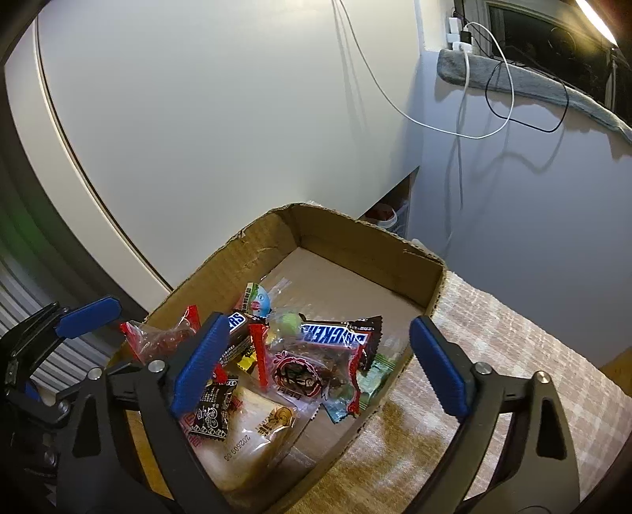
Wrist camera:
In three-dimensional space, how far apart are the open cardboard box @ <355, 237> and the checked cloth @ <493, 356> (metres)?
0.164
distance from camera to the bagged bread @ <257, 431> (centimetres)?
11.6
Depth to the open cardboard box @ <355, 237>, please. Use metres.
0.207
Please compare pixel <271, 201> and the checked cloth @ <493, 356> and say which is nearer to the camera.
checked cloth @ <493, 356>
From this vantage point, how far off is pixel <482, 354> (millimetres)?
155
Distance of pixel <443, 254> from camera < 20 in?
No
